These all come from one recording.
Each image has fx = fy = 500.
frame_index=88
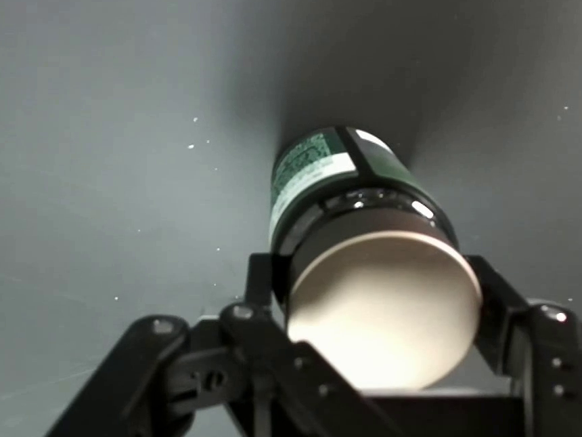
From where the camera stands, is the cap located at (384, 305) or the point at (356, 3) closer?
the cap located at (384, 305)

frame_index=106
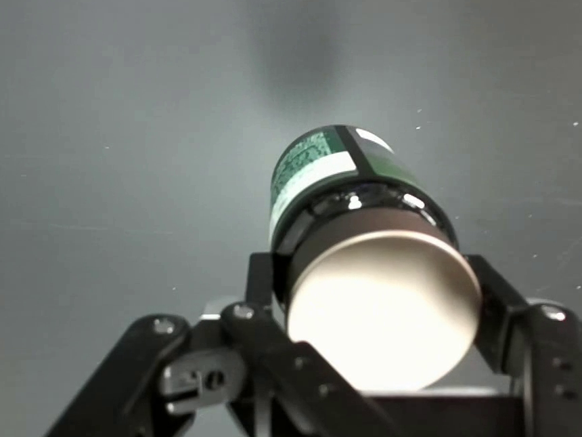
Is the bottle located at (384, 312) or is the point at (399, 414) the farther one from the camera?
the bottle located at (384, 312)

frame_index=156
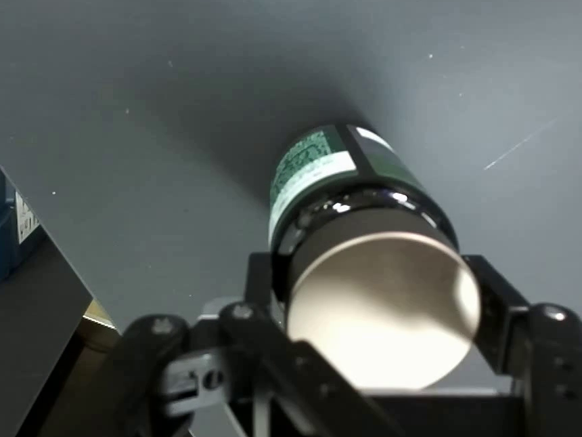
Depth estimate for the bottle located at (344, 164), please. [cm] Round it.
18 cm

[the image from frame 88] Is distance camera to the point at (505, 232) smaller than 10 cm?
nope

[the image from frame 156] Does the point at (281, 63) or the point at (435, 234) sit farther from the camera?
the point at (281, 63)

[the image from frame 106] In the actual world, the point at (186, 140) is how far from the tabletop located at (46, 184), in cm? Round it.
12 cm

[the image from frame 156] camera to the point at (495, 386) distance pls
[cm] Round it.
31 cm

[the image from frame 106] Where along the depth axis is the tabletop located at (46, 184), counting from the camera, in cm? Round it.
39 cm

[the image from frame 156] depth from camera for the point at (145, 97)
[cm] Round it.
23 cm

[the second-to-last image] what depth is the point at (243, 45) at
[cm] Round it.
36 cm

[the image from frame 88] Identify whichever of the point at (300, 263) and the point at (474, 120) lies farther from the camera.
the point at (474, 120)

